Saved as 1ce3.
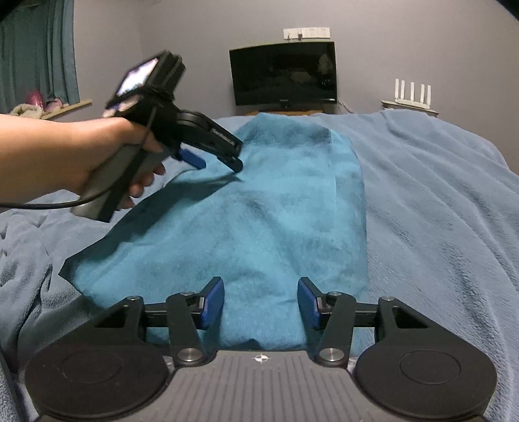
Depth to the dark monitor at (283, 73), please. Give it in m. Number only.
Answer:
1.9
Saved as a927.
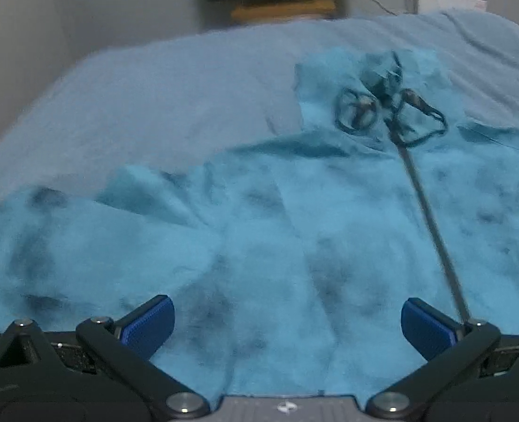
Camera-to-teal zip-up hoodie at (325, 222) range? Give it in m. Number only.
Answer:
0.4
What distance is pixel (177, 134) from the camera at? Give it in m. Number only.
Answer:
0.6
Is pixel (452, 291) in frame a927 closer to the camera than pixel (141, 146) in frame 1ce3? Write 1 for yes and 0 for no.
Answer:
0
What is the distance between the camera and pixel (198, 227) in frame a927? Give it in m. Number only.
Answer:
0.4
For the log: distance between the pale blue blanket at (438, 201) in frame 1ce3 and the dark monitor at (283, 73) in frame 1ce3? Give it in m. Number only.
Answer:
2.0
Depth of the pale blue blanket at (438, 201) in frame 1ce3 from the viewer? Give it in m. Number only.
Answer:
0.4
